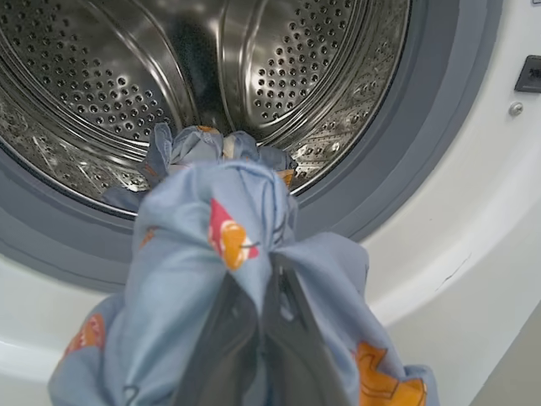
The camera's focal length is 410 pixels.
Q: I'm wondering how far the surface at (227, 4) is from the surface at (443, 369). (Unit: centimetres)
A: Somewhere around 44.6 centimetres.
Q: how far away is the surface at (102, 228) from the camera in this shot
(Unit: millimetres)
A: I'd say 279 millimetres.
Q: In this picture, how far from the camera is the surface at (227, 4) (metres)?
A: About 0.469 metres from the camera.
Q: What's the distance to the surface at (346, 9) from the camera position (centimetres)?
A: The depth is 48.0 centimetres.
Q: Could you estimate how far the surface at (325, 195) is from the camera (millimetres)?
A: Somewhere near 293 millimetres.
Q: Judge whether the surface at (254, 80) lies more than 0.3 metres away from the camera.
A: yes
